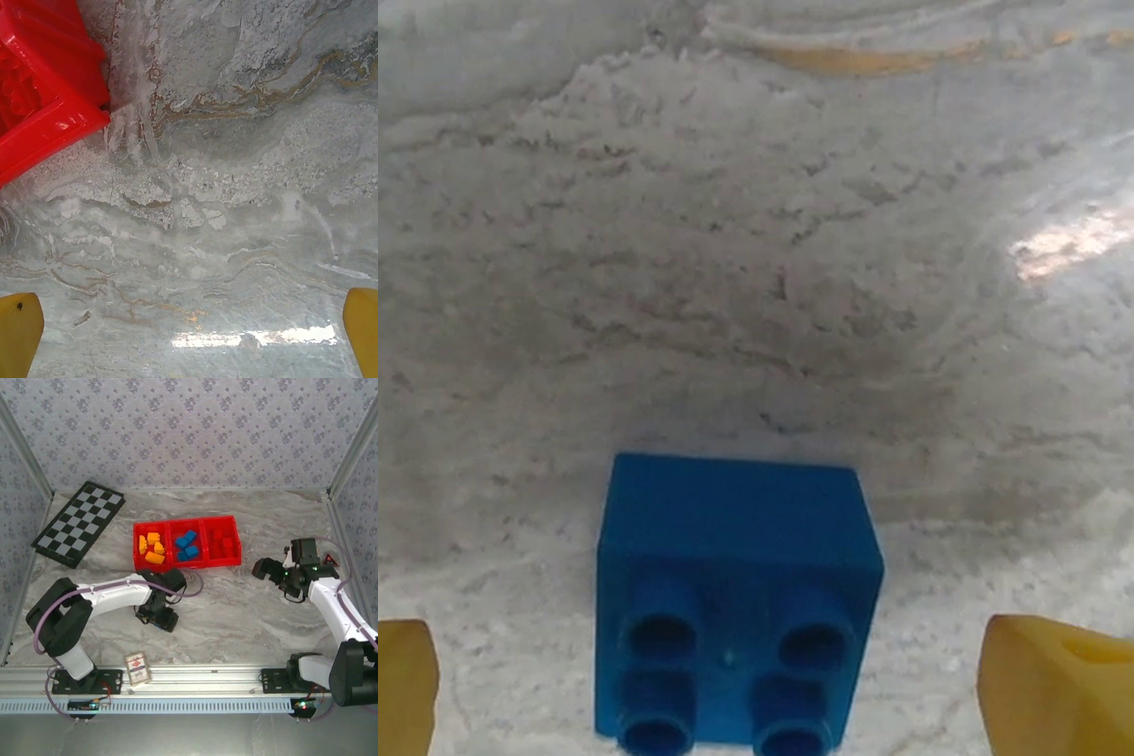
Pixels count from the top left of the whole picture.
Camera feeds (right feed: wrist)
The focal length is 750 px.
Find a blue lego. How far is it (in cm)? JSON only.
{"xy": [733, 610], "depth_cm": 8.4}
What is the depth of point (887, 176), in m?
0.080
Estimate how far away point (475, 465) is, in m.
0.098
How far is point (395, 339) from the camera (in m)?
0.090
